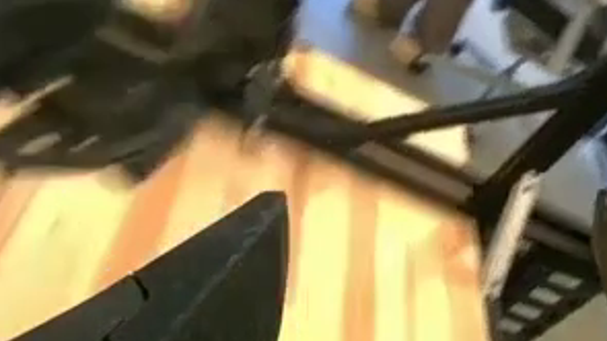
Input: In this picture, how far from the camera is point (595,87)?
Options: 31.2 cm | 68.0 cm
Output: 68.0 cm
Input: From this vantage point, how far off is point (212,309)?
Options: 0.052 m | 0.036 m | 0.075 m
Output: 0.075 m
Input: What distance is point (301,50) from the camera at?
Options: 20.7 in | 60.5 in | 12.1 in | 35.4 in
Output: 35.4 in
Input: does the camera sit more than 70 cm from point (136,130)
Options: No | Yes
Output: No
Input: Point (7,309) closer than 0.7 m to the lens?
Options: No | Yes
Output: Yes
